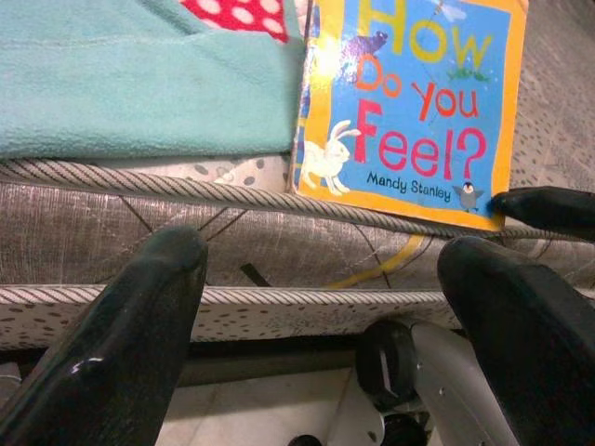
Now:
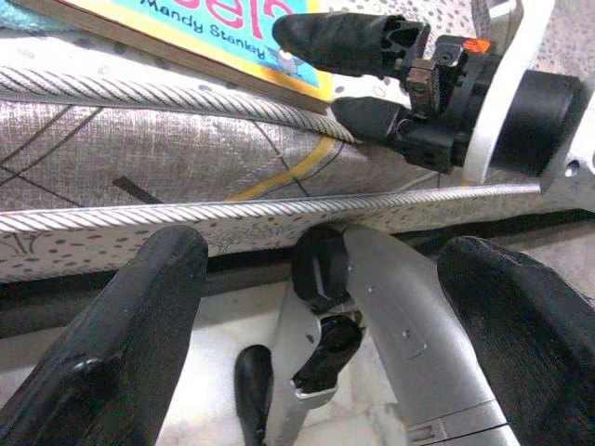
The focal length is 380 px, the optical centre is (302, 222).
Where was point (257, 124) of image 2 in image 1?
[358, 226]
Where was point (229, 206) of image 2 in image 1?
[322, 293]
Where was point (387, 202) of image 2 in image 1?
hidden
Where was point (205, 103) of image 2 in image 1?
[320, 209]
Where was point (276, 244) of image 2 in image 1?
[343, 331]
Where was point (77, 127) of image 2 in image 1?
[228, 224]
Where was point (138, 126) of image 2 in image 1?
[270, 225]
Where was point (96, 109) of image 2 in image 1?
[243, 210]
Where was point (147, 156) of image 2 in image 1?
[272, 248]
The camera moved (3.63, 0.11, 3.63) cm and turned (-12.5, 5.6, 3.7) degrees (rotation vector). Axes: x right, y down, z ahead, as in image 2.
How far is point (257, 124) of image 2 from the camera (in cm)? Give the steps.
Same point in image 1: (358, 226)
Lens distortion: small
With the camera's turn undone = (358, 226) rotated by (12.5, -5.6, -3.7) degrees = (319, 140)
Disparity in x = 319 - 257 = 62 px
Pixels from centre = 319 - 302 = 17 px
Depth = (focal length · move right - pixels from centre · move ahead) / disparity = (380 · 3.63 - 17 · 3.63) / 62 = (1379.4 - 61.71) / 62 = 1317.69 / 62 = 21.3 cm
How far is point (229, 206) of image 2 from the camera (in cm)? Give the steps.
Same point in image 1: (322, 293)
Lens distortion: small
With the camera's turn undone = (322, 293) rotated by (12.5, -5.6, -3.7) degrees = (286, 209)
Disparity in x = 286 - 229 = 57 px
Pixels from centre = 286 - 302 = -16 px
Depth = (focal length · move right - pixels from centre · move ahead) / disparity = (380 · 3.63 - (-16) · 3.63) / 57 = (1379.4 - (-58.08)) / 57 = 1437.48 / 57 = 25.2 cm
